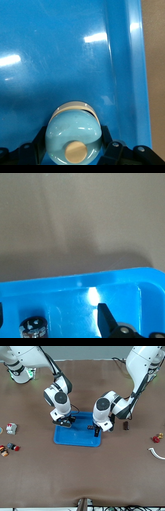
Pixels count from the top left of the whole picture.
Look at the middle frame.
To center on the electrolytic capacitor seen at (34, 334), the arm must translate left.
